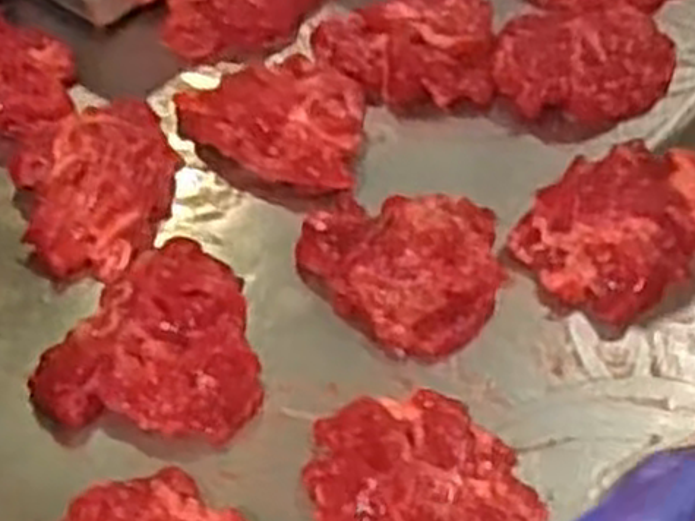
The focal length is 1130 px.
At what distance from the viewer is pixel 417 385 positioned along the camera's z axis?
0.733 m

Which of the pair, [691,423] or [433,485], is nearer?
[433,485]

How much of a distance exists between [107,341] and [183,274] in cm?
6.5

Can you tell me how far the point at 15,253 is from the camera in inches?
31.45

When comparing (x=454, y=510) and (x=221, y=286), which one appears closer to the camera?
(x=454, y=510)

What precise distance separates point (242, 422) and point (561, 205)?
0.281m

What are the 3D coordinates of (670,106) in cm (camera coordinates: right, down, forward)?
(25.7, -12.2, 91.1)

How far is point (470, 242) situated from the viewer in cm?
79.3

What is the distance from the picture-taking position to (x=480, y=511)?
2.112 feet

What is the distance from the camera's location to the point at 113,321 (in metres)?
0.733

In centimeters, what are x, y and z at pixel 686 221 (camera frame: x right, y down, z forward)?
(24.6, -2.7, 82.3)

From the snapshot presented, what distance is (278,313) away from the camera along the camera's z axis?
799 mm

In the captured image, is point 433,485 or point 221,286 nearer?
point 433,485

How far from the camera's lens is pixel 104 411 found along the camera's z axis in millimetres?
699

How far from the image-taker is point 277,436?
0.703 m

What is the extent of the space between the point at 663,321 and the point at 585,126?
0.191 meters

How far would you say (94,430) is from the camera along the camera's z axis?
0.698 meters

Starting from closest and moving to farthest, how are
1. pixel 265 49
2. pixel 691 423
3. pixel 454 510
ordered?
pixel 454 510, pixel 691 423, pixel 265 49

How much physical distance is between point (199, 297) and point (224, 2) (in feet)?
1.079

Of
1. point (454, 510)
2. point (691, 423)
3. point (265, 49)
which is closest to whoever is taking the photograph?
point (454, 510)

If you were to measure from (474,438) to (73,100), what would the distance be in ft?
1.433

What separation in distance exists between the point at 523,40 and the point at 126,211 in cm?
35.0

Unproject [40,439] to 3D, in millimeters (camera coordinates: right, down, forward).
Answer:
(-193, 113, 699)
